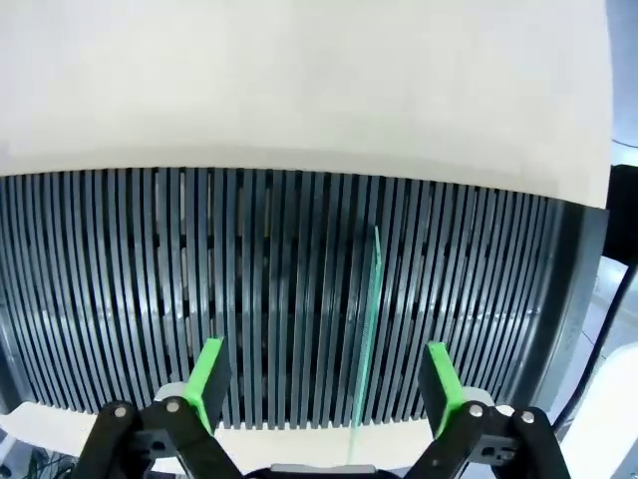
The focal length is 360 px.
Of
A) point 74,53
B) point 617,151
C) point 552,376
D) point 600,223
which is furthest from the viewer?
point 617,151

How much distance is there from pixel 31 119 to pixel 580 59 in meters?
0.42

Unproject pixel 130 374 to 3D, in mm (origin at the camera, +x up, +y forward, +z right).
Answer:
(-85, 205, -127)

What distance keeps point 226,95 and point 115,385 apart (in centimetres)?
20.5

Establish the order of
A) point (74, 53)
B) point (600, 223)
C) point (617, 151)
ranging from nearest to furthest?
point (74, 53) → point (600, 223) → point (617, 151)

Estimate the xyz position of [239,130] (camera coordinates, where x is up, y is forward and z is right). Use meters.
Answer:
(0.070, 0.198, -0.047)

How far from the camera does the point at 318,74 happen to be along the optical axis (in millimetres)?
195

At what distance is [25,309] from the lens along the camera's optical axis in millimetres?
184

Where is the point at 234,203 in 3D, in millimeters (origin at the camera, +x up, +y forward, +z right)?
(24, 186, -45)

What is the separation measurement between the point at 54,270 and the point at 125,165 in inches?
3.21

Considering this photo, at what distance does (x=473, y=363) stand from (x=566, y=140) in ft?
0.64

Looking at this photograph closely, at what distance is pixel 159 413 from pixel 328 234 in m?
0.14

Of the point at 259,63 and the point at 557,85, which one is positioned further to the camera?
the point at 557,85

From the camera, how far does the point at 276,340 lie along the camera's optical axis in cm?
21.5

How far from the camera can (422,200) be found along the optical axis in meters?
0.20

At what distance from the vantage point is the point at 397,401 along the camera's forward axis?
242 millimetres

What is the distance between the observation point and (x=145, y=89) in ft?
0.60

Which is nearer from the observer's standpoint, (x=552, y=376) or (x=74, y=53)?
(x=74, y=53)

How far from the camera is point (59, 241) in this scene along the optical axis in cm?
17.6

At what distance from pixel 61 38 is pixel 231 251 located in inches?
7.50

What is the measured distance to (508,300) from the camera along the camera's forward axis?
230mm

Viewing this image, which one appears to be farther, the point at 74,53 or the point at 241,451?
the point at 241,451

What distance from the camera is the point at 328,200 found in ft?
0.64
